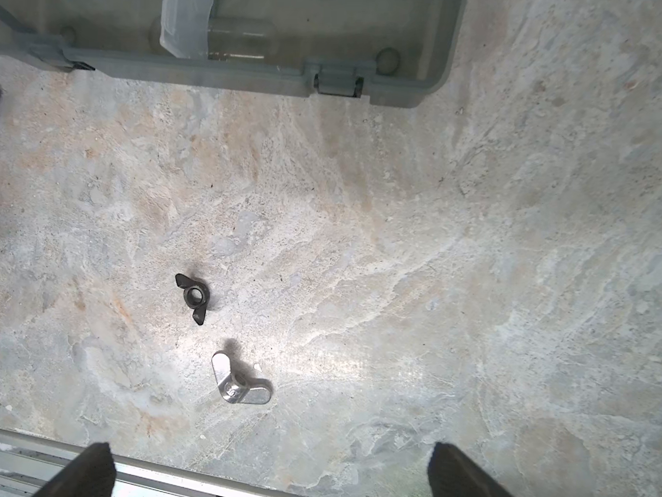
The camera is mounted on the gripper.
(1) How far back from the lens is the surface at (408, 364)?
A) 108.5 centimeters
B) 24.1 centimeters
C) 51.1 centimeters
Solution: B)
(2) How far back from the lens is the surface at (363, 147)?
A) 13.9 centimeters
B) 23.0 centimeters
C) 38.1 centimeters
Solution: B)
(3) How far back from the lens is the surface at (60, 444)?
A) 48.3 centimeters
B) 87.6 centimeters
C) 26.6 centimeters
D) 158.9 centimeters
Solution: C)
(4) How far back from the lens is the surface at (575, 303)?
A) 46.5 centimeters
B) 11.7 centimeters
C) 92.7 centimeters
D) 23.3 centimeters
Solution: D)
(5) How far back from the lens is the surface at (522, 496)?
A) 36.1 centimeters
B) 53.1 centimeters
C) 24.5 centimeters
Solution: C)
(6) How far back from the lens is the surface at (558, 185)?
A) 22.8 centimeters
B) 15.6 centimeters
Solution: A)
